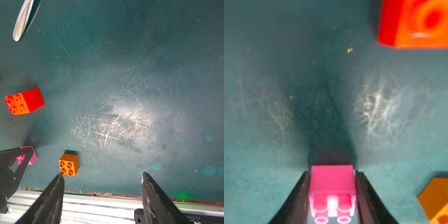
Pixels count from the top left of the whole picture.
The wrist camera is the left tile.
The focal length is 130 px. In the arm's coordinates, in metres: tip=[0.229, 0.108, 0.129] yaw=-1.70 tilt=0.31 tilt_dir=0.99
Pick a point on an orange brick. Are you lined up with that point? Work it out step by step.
Orange brick: pixel (69, 164)
Spot straight below the gripper: (120, 119)
Gap right in the image ≈ -0.090 m
Gap up in the image ≈ -0.090 m
Image right, in the arm's axes = (cos(yaw), sin(yaw)) = (cos(-1.70), sin(-1.70)) = (-0.129, -0.992)
Image up, in the arm's axes = (-sin(yaw), cos(yaw)) = (0.992, -0.129)
Move = gap right × image right + gap up × image up = -0.090 × (-0.129, -0.992) + (-0.090) × (0.992, -0.129) = (-0.078, 0.101) m
Goal = tip + move = (0.229, 0.108) + (-0.078, 0.101) = (0.151, 0.209) m
Distance to move = √((-0.078)² + 0.101²) = 0.128 m
Lined up (within 0.02 m)? 0.128 ≥ 0.02, so no
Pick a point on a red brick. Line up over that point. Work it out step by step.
Red brick: pixel (24, 100)
Spot straight below the gripper: (120, 119)
Gap right in the image ≈ -0.154 m
Gap up in the image ≈ 0.025 m
Image right, in the arm's axes = (cos(yaw), sin(yaw)) = (cos(-1.70), sin(-1.70)) = (-0.129, -0.992)
Image up, in the arm's axes = (-sin(yaw), cos(yaw)) = (0.992, -0.129)
Move = gap right × image right + gap up × image up = -0.154 × (-0.129, -0.992) + 0.025 × (0.992, -0.129) = (0.045, 0.150) m
Goal = tip + move = (0.229, 0.108) + (0.045, 0.150) = (0.274, 0.258) m
Distance to move = √(0.045² + 0.150²) = 0.157 m
Lined up before the move (within 0.02 m)? 0.157 ≥ 0.02, so no
